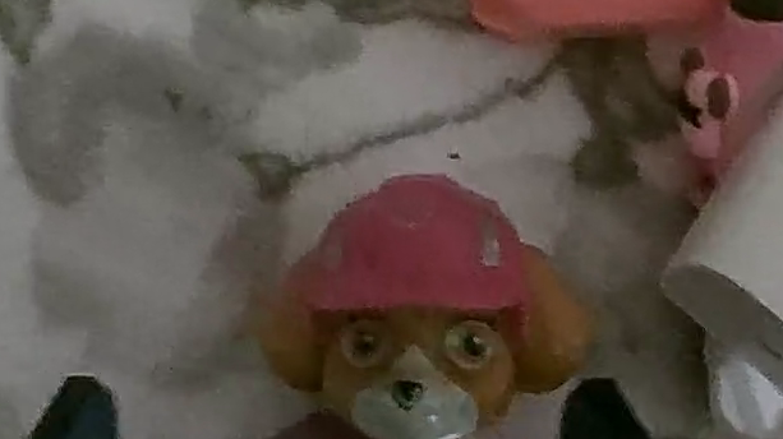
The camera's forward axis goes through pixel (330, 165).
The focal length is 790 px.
Estimate the offset from the camera to the pink helmet in centimeters, expressed along x right, y down, z forward.
(1.1, 0.7, 10.2)
